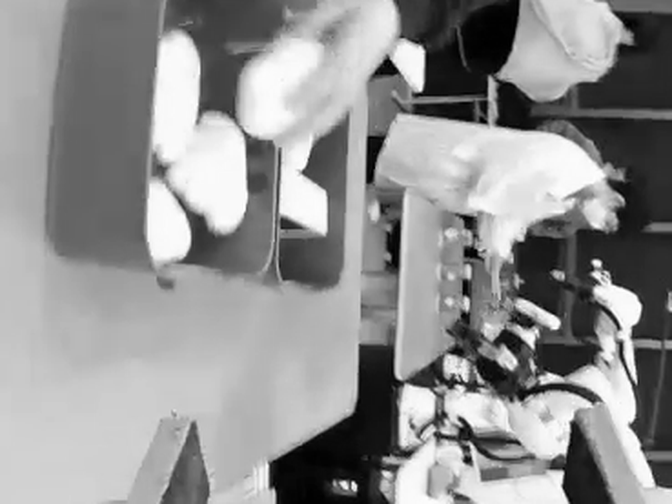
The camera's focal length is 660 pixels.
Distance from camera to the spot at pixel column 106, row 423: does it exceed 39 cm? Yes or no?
Yes.
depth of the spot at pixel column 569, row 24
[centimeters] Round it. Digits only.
315
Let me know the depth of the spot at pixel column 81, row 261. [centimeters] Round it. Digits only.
46
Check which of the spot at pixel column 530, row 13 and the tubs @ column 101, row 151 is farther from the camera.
spot at pixel column 530, row 13
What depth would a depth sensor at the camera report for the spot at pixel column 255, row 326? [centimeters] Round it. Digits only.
77
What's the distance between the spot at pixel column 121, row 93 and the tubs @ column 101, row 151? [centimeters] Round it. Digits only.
4
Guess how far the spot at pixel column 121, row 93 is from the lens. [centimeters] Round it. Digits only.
44
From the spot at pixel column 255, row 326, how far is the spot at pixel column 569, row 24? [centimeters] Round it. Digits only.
300
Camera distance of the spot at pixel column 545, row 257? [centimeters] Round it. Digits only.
412
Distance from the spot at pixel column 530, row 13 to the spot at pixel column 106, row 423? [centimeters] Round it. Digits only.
323
